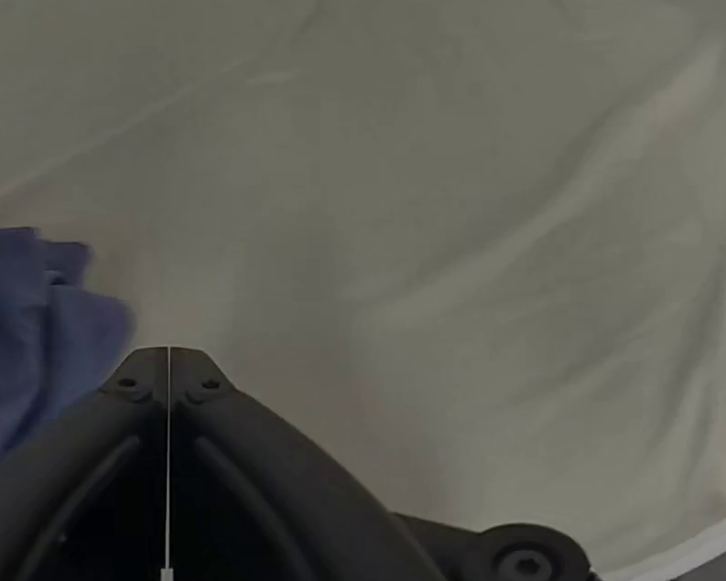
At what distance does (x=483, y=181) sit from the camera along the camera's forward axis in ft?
1.122

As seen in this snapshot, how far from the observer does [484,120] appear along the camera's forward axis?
379 mm

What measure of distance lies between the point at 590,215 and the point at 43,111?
0.406 metres

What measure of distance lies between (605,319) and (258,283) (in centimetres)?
19.7

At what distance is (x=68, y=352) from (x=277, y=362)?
0.098 m

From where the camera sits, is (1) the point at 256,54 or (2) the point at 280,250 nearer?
(2) the point at 280,250

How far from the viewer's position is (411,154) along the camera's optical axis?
0.350 meters

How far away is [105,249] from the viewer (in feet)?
0.885

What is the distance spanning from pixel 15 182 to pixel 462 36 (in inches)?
16.03

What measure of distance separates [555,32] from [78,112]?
0.459 meters

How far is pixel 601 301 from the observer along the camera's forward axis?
0.297m

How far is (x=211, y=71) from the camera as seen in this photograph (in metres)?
0.379

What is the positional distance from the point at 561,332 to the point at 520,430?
0.061 meters

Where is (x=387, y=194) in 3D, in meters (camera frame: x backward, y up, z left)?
(-0.325, 0.058, -0.016)

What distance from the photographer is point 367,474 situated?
231 millimetres

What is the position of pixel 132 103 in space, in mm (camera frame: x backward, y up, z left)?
(-344, 138, 171)

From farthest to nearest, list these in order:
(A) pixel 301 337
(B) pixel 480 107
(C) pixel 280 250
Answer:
1. (B) pixel 480 107
2. (C) pixel 280 250
3. (A) pixel 301 337

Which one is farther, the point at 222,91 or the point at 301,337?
the point at 222,91

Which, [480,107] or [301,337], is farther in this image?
[480,107]

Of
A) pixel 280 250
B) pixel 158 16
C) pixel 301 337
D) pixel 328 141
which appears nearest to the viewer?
pixel 301 337

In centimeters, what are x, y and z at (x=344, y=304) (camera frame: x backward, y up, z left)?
(-27.8, -0.7, 0.9)

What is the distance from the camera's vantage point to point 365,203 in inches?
12.52

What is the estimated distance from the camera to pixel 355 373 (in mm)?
257
